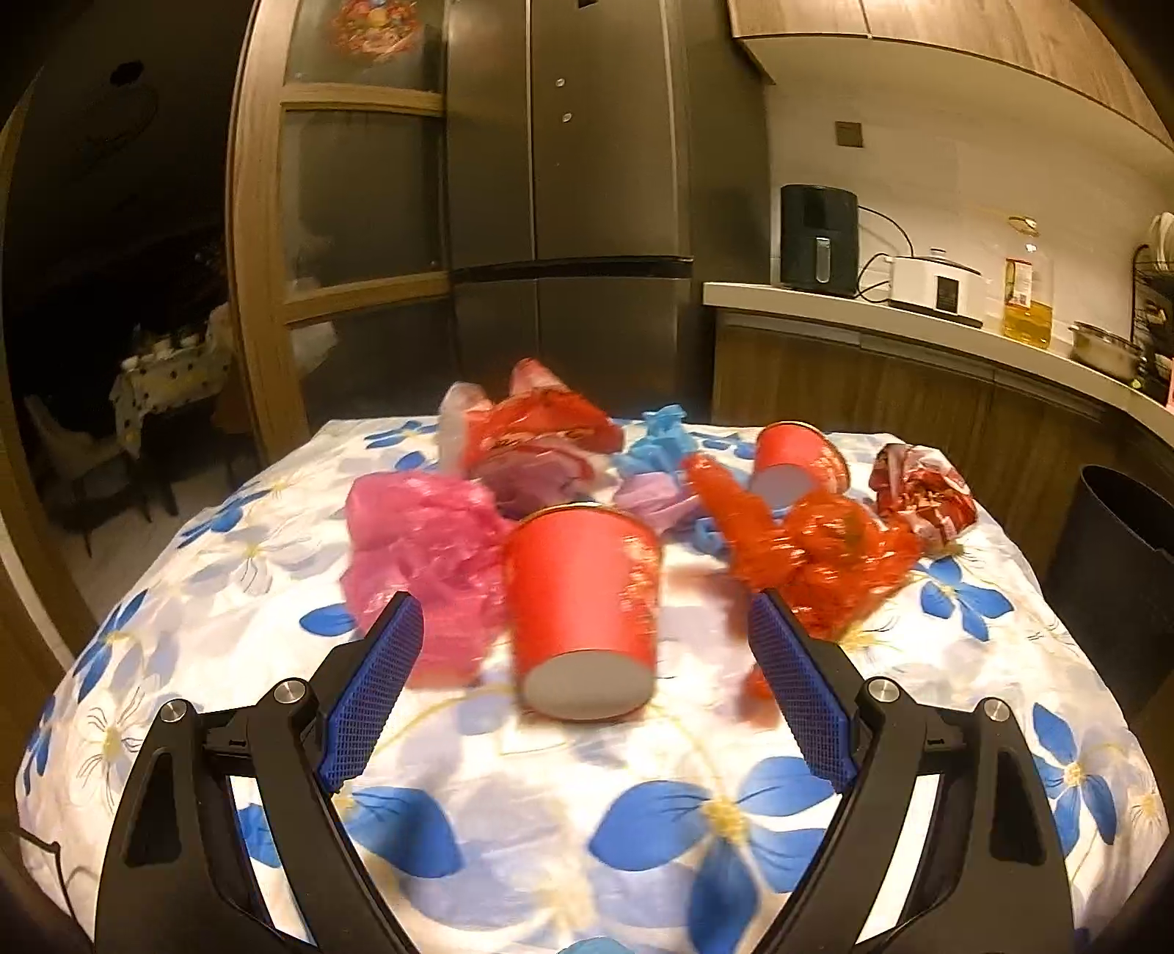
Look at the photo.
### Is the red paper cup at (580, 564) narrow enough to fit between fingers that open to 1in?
no

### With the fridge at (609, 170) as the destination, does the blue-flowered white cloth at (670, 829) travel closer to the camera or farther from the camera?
farther

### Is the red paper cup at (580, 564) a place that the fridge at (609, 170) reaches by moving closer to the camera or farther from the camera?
closer

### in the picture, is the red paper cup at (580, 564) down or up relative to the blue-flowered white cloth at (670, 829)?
up

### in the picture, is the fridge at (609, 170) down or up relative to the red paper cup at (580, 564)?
up

